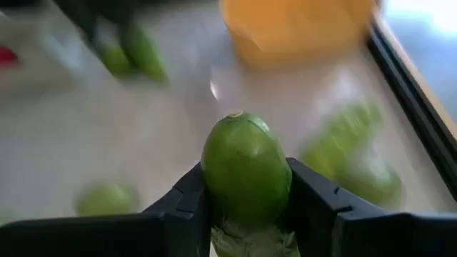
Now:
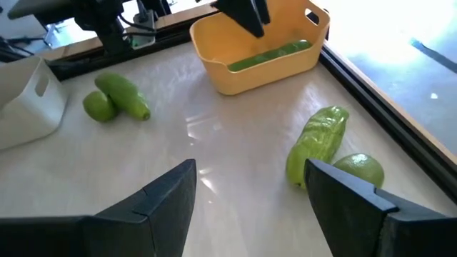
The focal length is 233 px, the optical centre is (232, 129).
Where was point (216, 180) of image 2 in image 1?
hidden
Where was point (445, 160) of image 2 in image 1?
out of view
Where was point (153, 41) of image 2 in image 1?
out of view
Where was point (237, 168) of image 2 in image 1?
hidden
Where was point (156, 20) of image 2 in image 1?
out of view
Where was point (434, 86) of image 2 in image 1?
out of view
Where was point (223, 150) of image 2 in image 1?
hidden
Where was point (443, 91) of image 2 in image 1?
out of view
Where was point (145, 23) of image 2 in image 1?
out of view
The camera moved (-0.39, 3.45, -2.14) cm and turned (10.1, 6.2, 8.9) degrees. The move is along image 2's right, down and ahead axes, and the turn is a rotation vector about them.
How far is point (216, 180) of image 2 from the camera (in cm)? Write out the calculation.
Match in image 1: hidden, so can't triangulate
Estimated depth: about 29.2 cm
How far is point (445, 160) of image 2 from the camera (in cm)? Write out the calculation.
Match in image 1: out of view, so can't triangulate
Estimated depth: about 24.0 cm
